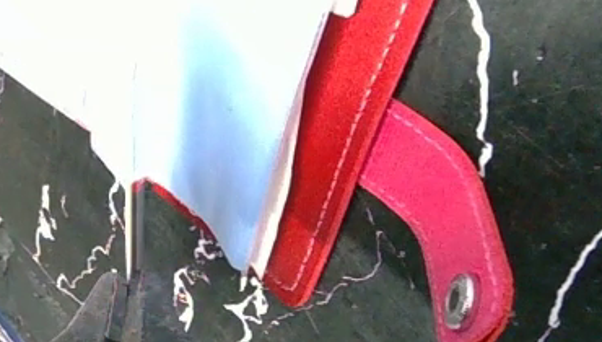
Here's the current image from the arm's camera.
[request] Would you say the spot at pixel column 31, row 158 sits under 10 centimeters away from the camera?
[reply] no
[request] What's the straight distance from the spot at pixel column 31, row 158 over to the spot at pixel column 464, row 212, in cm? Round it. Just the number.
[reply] 18
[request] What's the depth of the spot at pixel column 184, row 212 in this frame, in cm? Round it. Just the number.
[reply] 20
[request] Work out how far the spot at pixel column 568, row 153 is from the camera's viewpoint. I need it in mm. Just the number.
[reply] 132
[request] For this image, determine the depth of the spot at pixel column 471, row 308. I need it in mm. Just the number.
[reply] 118
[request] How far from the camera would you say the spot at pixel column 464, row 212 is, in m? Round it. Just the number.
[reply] 0.13
